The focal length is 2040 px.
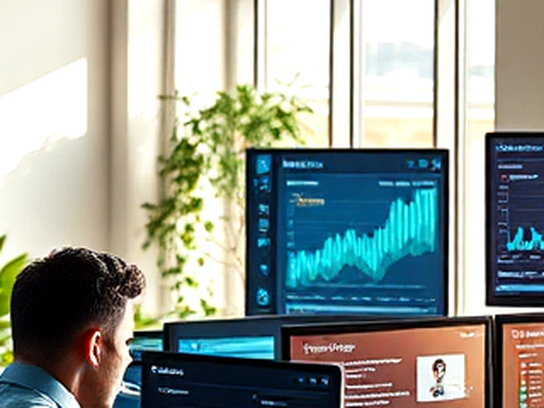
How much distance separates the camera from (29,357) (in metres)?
3.45

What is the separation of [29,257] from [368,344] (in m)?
5.47

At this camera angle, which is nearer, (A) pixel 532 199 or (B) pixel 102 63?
(A) pixel 532 199

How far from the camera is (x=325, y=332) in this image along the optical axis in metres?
3.75

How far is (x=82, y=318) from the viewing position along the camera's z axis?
3450 millimetres

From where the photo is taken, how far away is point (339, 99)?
9.31 metres

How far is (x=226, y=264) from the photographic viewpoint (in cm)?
961

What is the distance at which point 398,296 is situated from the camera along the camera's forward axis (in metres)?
6.03

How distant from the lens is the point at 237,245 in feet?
31.4

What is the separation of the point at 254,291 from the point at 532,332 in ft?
7.67

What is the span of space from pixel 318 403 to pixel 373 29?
5.81 metres

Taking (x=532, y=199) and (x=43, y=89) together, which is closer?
(x=532, y=199)

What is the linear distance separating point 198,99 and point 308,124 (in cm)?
54

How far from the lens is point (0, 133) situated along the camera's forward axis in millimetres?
9084

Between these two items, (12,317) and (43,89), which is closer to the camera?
(12,317)

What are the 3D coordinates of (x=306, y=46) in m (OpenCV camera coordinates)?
(0.16, -0.72, 9.46)

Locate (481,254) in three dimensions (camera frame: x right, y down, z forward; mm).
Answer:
(896, 213, 8689)

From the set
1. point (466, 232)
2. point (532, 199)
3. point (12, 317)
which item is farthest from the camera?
point (466, 232)

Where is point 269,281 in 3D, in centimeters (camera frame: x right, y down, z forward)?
(-1, 24, 625)

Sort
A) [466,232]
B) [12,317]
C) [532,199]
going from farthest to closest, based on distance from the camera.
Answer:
[466,232], [532,199], [12,317]

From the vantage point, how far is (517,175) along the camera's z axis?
18.7ft

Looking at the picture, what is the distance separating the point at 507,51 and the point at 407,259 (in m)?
1.83

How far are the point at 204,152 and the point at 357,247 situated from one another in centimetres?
339
